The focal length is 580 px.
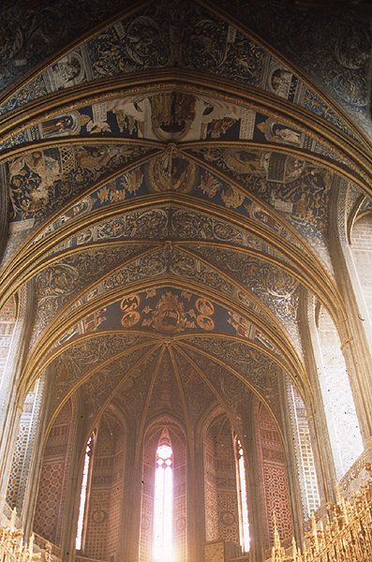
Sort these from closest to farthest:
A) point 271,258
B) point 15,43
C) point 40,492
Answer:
1. point 15,43
2. point 271,258
3. point 40,492

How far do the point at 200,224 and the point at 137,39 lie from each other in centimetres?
556

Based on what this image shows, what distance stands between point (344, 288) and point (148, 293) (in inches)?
286

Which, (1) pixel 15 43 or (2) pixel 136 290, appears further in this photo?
(2) pixel 136 290

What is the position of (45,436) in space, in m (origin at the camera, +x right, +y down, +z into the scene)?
(-4.31, 4.79, 17.72)

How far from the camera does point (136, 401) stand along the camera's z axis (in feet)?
71.2

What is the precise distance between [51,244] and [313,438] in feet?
27.0

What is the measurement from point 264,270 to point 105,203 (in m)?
4.85

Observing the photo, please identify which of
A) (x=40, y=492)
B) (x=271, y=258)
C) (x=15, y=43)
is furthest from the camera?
(x=40, y=492)

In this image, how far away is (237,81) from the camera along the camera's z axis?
11.7m

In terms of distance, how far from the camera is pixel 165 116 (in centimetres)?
1290

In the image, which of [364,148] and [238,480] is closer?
[364,148]

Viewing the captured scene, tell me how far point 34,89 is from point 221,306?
9125mm

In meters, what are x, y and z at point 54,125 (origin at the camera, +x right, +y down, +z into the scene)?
(-2.74, -3.24, 12.06)

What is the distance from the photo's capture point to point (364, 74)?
1070 centimetres

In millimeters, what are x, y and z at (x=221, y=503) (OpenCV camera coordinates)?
(1227, 7671, 19906)

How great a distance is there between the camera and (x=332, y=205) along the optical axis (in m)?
13.6

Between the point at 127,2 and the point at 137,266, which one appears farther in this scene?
the point at 137,266

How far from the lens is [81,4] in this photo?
414 inches

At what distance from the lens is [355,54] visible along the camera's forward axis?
416 inches

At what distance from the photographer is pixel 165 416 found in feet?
72.3

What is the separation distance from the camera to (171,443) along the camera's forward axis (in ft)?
72.0

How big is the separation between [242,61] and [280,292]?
22.9ft
